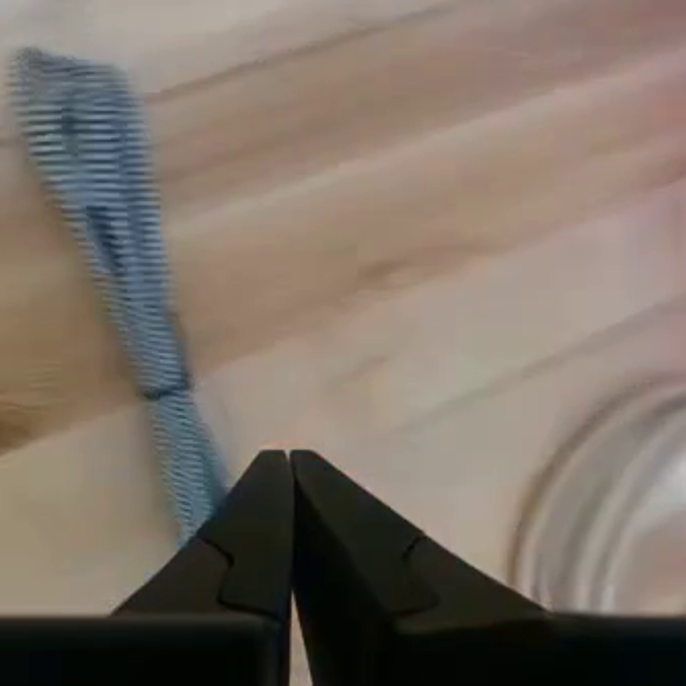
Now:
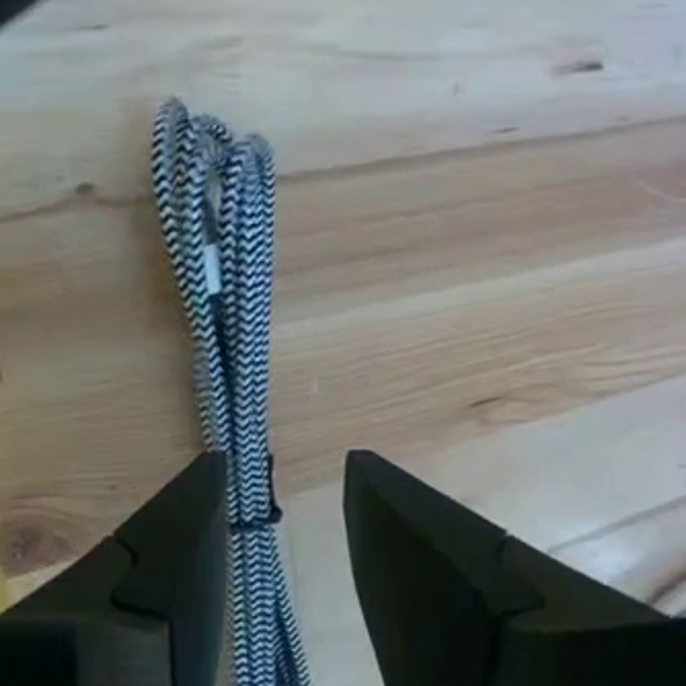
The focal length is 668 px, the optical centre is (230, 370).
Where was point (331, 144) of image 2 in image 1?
[188, 61]
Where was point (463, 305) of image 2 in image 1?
[340, 185]
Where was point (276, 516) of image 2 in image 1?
[190, 384]
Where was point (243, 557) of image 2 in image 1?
[162, 417]
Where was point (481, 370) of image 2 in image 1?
[370, 242]
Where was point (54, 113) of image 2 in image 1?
out of view
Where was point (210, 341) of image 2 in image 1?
[102, 244]
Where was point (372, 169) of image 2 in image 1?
[230, 77]
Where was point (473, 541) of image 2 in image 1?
on the gripper
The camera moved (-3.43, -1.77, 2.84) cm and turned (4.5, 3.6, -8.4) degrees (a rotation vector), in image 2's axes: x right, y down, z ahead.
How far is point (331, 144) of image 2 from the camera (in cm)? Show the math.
Match in image 1: (188, 61)
Lens distortion: small
With the camera's turn undone = (188, 61) rotated by (-4.5, -3.6, 8.4) degrees = (188, 116)
Parallax in x = 188 - 331 = -143 px
Pixels from centre = 188 - 230 = -42 px
Depth = (focal length * move right - pixels from centre * move ahead) / parallax = (668 * (-3.43) - (-42) * 2.84) / (-143) = (-2291.24 - (-119.28)) / (-143) = -2171.96 / (-143) = 15.2 cm
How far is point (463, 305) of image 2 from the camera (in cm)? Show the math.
Match in image 1: (340, 185)
Lens distortion: small
With the camera's turn undone = (340, 185) rotated by (-4.5, -3.6, 8.4) degrees = (317, 256)
Parallax in x = 317 - 463 = -146 px
Pixels from centre = 317 - 230 = 87 px
Depth = (focal length * move right - pixels from centre * move ahead) / parallax = (668 * (-3.43) - 87 * 2.84) / (-146) = (-2291.24 - 247.08) / (-146) = -2538.32 / (-146) = 17.4 cm
